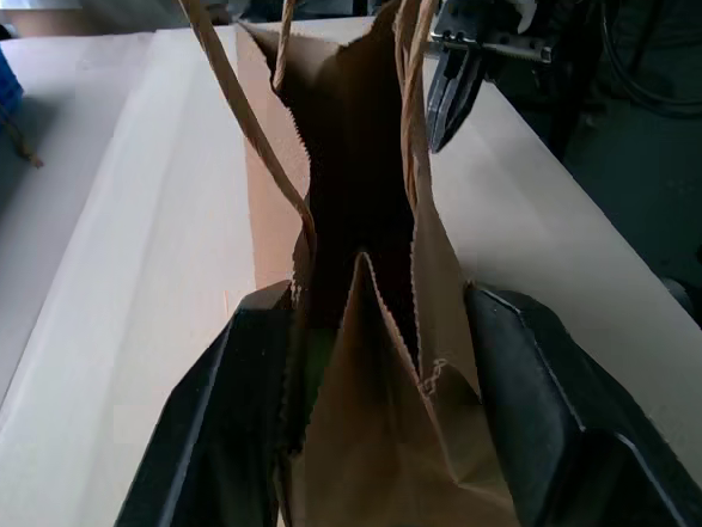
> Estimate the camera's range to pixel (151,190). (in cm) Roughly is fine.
Roughly 33cm.
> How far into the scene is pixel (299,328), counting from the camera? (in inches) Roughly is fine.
Roughly 3in.
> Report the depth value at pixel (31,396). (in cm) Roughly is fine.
Roughly 22cm.
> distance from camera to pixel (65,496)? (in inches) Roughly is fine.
Roughly 8in.
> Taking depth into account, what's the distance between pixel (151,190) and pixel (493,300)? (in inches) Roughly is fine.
Roughly 12in.
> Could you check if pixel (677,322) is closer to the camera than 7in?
No.
